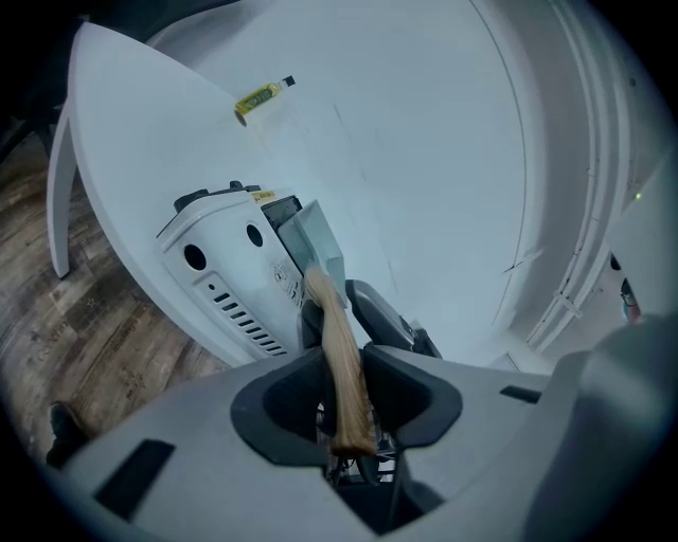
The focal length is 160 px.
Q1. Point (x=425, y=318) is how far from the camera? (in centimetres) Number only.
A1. 112

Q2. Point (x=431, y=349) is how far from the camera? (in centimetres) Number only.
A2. 16

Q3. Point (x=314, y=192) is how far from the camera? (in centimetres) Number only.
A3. 63

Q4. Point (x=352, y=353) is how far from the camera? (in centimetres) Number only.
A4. 10

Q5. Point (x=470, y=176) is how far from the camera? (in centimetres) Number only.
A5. 62

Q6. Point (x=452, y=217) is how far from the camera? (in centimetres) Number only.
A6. 73

